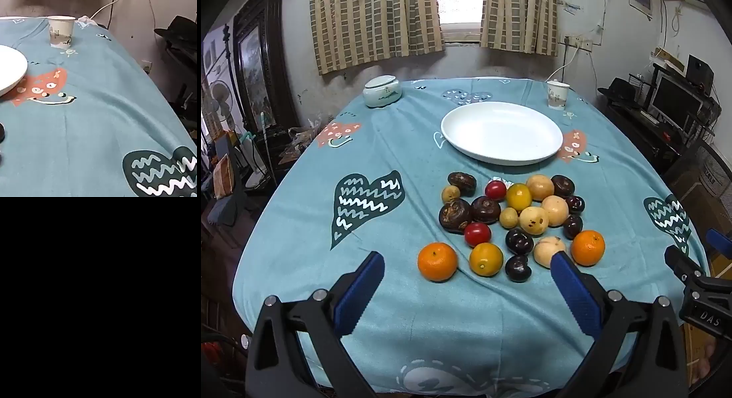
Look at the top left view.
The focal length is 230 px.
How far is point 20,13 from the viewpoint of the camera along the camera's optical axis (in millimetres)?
1213

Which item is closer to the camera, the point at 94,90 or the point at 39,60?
the point at 94,90

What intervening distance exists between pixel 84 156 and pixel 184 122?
519 mm

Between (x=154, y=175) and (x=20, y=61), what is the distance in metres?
0.33

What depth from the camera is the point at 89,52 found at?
1.869 feet

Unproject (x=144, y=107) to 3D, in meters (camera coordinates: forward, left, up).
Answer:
(0.410, -0.084, -0.014)

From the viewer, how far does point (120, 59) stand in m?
0.55

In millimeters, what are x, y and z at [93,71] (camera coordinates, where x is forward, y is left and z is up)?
(480, 11, 56)

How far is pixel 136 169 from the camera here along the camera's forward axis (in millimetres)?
289

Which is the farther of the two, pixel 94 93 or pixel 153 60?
pixel 153 60

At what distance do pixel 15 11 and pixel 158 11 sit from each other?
873 mm

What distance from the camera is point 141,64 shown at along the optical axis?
1565 millimetres

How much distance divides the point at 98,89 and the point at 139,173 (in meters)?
0.17

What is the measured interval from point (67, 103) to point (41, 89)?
0.07m

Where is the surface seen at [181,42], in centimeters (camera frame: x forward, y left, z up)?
(119.3, -47.1, 32.2)

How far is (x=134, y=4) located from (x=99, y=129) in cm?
120.1

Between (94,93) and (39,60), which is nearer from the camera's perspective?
(94,93)

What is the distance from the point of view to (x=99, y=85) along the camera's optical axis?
41.7 cm

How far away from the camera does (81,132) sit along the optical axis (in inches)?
12.85

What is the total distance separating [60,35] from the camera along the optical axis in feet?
1.89

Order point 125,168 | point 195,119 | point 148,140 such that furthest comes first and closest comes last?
1. point 195,119
2. point 148,140
3. point 125,168

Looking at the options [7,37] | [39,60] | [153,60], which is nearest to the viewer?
[39,60]

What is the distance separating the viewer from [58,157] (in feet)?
0.92
